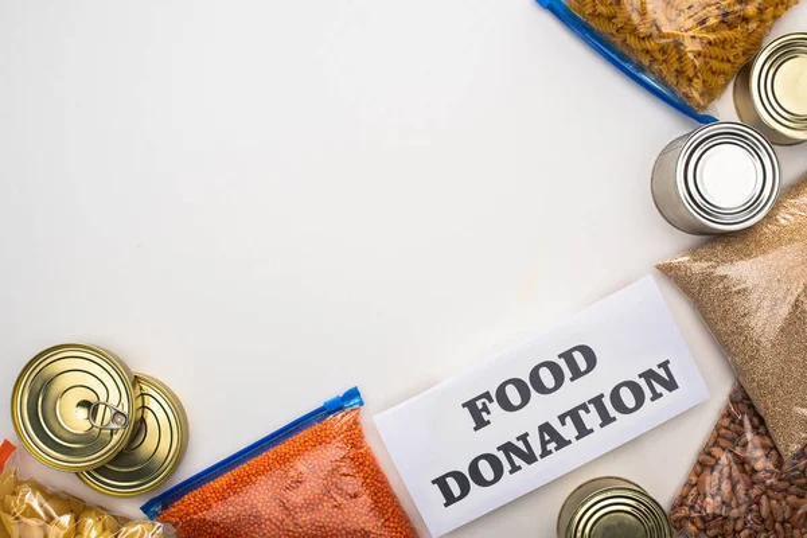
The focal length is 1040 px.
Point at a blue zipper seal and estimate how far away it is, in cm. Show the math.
Location: (253, 449)
Edges: (143, 511), (361, 393)
Size in pixels = √((361 - 143)² + (511 - 393)²) = 248 px
Actual size ≈ 17.1 cm
Distance from the camera = focal length · actual size / size in pixels = 1040 · 17.1 / 248 = 71.7 cm
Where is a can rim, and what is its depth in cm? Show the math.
Location: (19, 398)
Edges: (26, 449), (116, 358)
Size in pixels = √((116 - 26)² + (449 - 358)²) = 128 px
Actual size ≈ 8.4 cm
Distance from the camera = focal length · actual size / size in pixels = 1040 · 8.4 / 128 = 68.2 cm
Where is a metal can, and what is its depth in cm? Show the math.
Location: (716, 179)
Edges: (652, 197), (778, 162)
Size in pixels = √((778 - 652)² + (197 - 162)²) = 131 px
Actual size ≈ 8.4 cm
Distance from the camera = focal length · actual size / size in pixels = 1040 · 8.4 / 131 = 66.7 cm
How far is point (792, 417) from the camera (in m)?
0.686
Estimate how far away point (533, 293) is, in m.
0.719
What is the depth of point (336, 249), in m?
0.717
